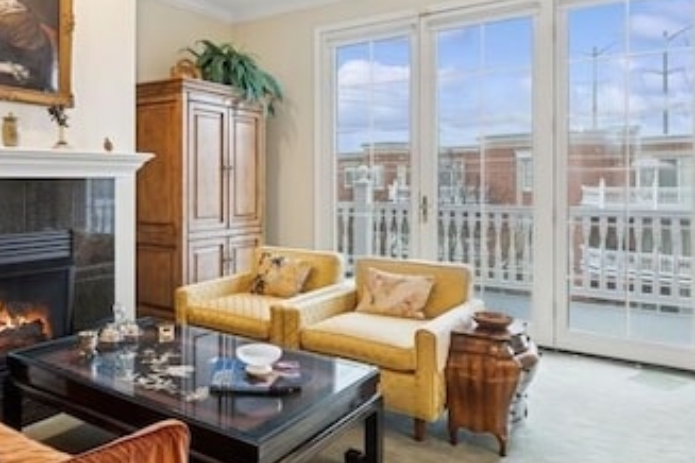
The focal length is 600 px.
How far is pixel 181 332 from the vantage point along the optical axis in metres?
3.01

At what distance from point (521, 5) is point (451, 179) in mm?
1408

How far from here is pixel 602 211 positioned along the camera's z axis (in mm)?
4529

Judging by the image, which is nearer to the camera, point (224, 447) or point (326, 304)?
point (224, 447)

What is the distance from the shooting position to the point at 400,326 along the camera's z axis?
341 cm

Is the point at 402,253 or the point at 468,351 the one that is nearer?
the point at 468,351

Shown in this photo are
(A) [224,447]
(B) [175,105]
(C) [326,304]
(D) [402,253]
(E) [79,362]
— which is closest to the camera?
(A) [224,447]

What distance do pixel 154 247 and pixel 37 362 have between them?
7.14 ft

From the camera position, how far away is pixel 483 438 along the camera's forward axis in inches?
124

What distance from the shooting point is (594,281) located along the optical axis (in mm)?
4607

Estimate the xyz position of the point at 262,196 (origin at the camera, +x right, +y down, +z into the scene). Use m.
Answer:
(-0.80, -0.33, 5.43)

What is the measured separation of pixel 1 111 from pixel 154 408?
2086 millimetres

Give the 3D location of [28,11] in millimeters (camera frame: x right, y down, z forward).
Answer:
(-1854, -1278, 3156)

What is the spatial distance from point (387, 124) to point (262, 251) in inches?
67.0

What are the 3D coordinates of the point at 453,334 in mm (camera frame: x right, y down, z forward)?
(490, 487, 3087)

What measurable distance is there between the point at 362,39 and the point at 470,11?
3.20 ft

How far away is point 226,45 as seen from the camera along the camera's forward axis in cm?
547

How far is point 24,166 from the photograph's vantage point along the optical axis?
311 centimetres

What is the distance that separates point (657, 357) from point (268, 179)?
3.39m

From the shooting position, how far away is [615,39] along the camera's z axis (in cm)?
440

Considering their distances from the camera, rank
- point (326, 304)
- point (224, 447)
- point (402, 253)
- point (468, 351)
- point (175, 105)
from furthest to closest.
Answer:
point (402, 253), point (175, 105), point (326, 304), point (468, 351), point (224, 447)

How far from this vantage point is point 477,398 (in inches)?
118

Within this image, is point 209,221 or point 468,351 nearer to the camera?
point 468,351
